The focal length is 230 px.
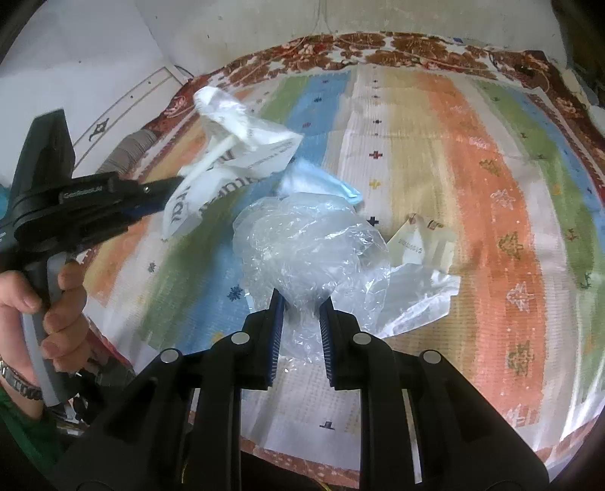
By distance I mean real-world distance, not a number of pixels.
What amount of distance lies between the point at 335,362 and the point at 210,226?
1.054ft

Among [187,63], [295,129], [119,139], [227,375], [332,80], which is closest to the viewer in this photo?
[227,375]

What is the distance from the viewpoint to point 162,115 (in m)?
0.878

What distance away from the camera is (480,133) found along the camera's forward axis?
11.86 inches

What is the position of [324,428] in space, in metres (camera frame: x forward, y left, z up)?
(0.154, -0.022, -0.169)

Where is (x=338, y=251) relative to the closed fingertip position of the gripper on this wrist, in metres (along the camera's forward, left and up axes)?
(0.004, -0.021, 0.030)

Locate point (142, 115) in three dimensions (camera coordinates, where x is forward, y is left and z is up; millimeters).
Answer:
(878, 826, 647)

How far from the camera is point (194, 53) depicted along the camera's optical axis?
897 millimetres

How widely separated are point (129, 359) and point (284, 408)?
0.846 feet

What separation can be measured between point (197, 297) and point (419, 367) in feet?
0.912

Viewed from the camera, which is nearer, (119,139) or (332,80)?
(332,80)

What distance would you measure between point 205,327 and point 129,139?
912mm

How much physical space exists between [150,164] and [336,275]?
750mm

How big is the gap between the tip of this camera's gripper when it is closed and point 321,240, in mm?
38

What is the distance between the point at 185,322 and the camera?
26.0 centimetres

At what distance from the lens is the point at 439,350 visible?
6.50 inches

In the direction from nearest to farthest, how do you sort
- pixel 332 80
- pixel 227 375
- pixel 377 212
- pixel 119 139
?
pixel 227 375 → pixel 377 212 → pixel 332 80 → pixel 119 139

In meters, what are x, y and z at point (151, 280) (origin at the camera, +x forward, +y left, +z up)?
(0.318, 0.241, -0.067)

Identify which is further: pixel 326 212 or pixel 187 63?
pixel 187 63

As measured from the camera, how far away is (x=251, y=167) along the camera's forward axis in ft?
0.463

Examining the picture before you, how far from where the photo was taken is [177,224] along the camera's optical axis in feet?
0.545

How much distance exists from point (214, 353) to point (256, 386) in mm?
18

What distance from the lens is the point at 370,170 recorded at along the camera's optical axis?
12.24 inches

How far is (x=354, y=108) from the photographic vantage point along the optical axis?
42.2cm

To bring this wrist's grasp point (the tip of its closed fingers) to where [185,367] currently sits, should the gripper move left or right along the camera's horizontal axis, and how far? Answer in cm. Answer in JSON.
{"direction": "left", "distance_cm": 4.1}

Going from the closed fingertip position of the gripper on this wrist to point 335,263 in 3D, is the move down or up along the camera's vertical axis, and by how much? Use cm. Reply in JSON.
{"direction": "up", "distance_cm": 2.3}

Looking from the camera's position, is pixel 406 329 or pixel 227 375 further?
pixel 406 329
